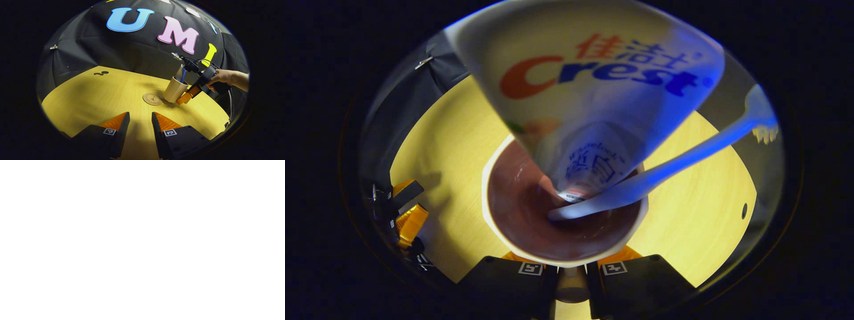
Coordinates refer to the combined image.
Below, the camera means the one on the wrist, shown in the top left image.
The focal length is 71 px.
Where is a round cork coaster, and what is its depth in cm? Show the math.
Pixel: (152, 99)
Opposite edges: (142, 96), (162, 102)
Apparent size = sqrt((162 - 142)^2 + (102 - 96)^2) = 21 px
Real size: about 9.3 cm
Depth = focal length * real size / apparent size = 71 * 9.3 / 21 = 31.4 cm
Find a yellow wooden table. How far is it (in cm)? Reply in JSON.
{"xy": [100, 97], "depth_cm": 22.6}
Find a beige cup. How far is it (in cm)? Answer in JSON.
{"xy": [174, 90], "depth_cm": 25.9}
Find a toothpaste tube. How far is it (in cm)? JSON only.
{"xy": [179, 73], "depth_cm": 26.8}
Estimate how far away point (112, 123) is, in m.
0.089
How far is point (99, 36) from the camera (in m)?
0.353
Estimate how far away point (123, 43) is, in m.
0.425
